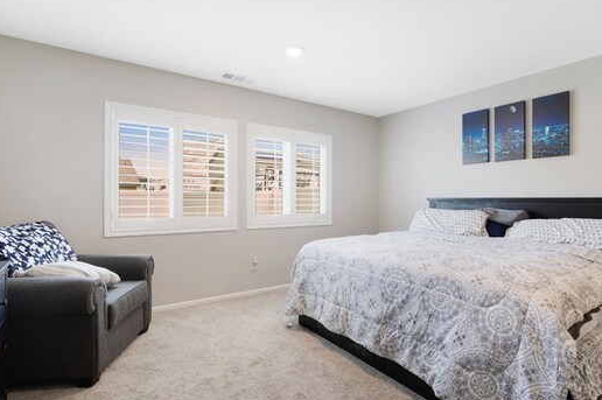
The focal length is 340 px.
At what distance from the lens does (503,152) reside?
11.8ft

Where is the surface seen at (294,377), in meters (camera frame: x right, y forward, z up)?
(-0.03, 2.25, -1.15)

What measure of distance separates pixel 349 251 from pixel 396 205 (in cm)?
259

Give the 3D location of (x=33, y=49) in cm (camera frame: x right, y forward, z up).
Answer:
(-230, 301, 131)

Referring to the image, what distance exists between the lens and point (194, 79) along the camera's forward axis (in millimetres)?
3784

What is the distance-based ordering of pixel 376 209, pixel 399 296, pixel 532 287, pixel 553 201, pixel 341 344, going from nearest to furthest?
pixel 532 287
pixel 399 296
pixel 341 344
pixel 553 201
pixel 376 209

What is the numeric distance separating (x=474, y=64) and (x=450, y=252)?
2.01 m

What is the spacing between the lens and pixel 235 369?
2.38 meters

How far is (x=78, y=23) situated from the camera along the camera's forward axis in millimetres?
2654

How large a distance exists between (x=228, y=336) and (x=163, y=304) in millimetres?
1045

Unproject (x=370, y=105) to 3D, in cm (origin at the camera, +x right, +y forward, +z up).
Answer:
(100, 466, 135)

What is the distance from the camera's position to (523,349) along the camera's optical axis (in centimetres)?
145

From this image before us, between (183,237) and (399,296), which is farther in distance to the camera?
(183,237)

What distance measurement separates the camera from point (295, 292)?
303cm

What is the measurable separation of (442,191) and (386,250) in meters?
2.22

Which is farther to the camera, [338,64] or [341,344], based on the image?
[338,64]

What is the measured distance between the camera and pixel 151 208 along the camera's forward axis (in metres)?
3.56

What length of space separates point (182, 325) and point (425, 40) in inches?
130

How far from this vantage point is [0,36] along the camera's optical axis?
290 centimetres

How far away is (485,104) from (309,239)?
280cm

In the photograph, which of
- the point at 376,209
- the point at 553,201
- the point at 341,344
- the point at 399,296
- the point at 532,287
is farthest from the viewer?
the point at 376,209

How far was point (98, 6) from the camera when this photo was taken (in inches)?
94.4

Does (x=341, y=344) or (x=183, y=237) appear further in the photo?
(x=183, y=237)
